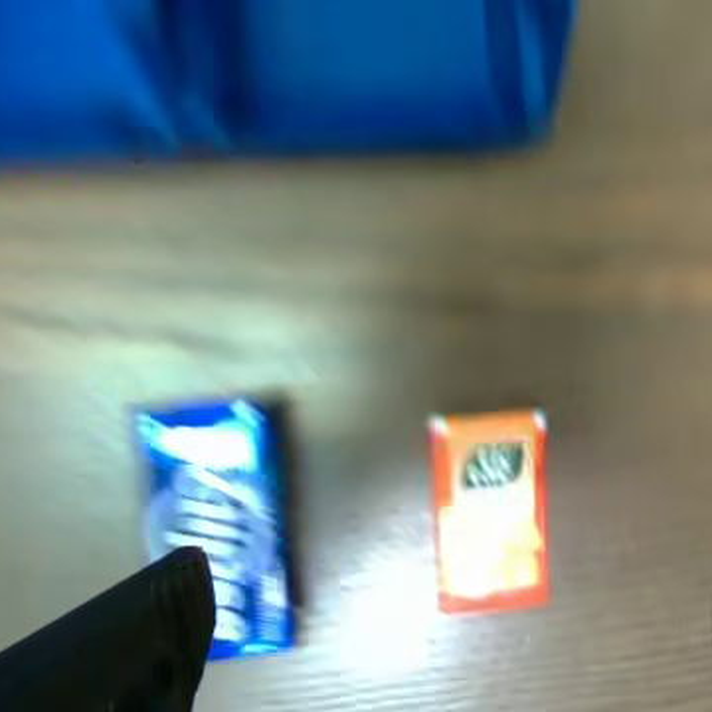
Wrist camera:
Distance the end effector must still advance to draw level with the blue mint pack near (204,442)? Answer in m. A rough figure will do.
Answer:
0.09 m
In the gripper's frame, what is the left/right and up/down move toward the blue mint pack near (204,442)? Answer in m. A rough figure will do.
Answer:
Left by 0.08 m, down by 0.04 m
